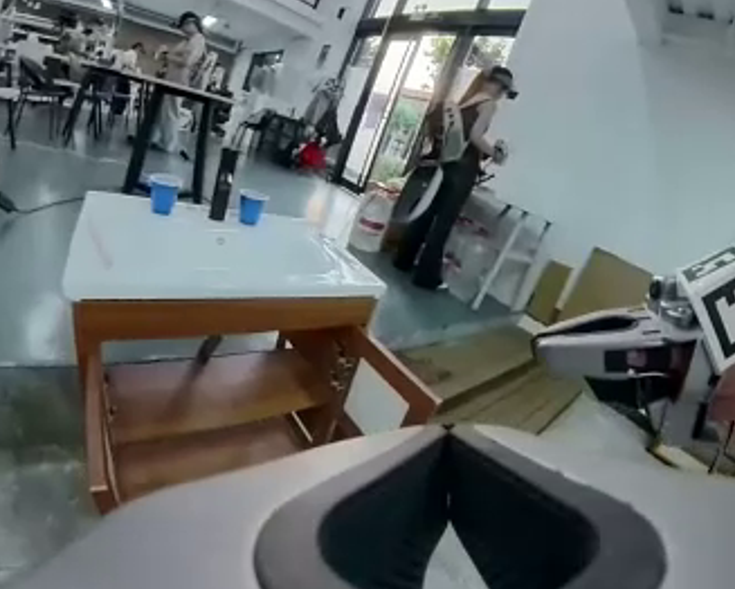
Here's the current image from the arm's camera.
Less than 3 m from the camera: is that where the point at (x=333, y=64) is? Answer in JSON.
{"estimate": false}
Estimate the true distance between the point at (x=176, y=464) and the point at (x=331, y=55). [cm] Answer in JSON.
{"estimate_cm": 560.1}
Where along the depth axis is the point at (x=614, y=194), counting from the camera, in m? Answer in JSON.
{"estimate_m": 1.923}
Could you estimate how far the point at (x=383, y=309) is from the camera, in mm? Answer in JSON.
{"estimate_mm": 1893}
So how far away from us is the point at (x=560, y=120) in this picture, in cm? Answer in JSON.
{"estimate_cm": 217.1}
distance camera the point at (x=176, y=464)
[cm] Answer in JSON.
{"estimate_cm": 91.5}
